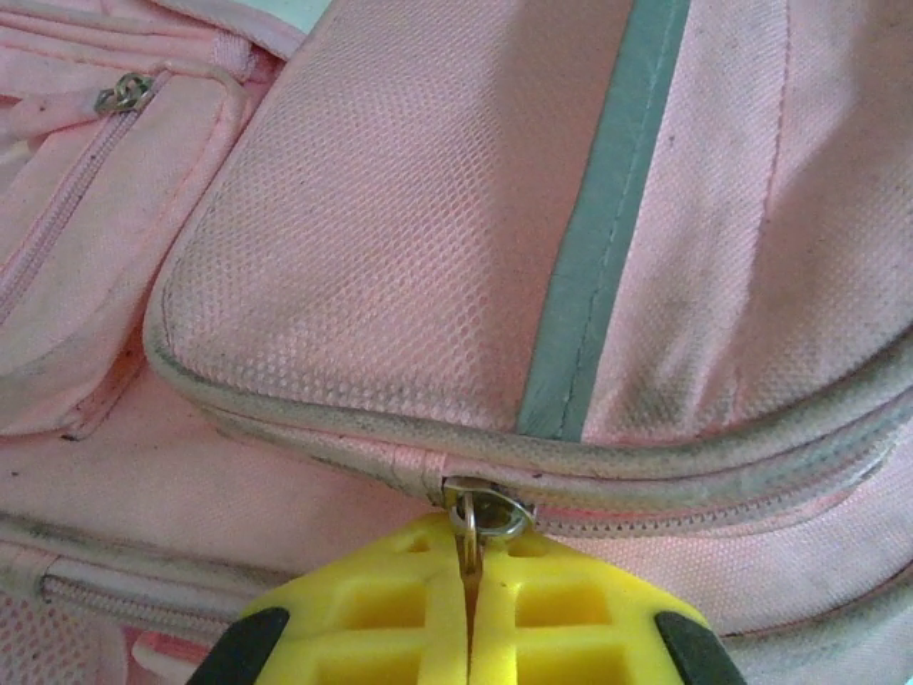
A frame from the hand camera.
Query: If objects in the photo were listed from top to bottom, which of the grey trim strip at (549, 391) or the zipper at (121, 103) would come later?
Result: the grey trim strip
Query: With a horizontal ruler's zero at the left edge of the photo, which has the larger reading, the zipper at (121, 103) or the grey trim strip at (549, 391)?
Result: the grey trim strip
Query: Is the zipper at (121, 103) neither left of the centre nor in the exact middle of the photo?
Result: no
